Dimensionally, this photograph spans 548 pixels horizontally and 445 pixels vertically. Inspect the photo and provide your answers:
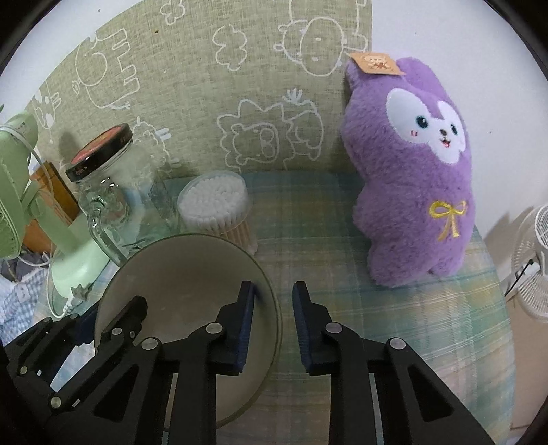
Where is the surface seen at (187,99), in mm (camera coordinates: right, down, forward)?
(-97, -154, 190)

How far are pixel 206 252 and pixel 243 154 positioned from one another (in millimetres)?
160

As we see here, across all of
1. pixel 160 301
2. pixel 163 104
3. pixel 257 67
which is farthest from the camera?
pixel 163 104

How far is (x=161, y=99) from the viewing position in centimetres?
18.6

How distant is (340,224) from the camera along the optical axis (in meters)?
0.22

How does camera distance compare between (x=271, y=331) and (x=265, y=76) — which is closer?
(x=271, y=331)

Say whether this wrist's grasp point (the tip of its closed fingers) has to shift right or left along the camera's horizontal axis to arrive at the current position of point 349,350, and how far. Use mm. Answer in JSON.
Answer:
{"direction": "right", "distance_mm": 25}

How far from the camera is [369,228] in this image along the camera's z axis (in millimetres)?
160

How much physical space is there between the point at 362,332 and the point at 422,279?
0.273 feet

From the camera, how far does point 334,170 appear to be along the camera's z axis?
0.26 metres

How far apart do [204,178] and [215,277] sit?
0.08m

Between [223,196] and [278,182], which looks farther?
[278,182]

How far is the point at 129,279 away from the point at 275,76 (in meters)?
0.23

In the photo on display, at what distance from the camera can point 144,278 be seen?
132 millimetres

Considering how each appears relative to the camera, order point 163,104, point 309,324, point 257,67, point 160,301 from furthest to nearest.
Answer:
1. point 163,104
2. point 257,67
3. point 160,301
4. point 309,324

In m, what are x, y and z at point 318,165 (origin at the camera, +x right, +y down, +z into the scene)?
(0.059, -0.088, 0.259)

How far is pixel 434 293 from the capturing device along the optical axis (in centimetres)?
15.2

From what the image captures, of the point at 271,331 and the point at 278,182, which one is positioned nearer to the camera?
the point at 271,331

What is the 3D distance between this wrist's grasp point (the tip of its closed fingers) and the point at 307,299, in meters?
0.04

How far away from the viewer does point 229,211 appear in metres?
0.15

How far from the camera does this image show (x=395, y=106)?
116mm

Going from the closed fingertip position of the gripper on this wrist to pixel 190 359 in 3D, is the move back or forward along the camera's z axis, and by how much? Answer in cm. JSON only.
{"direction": "back", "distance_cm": 7.2}

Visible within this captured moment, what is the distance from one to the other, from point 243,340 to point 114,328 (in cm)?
8.4

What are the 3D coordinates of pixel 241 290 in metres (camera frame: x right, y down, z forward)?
(-0.016, 0.029, 0.104)

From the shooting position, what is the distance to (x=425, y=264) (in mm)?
139

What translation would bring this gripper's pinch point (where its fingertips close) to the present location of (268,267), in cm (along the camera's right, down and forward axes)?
(-0.5, -0.6, 6.3)

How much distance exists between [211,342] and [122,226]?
138 millimetres
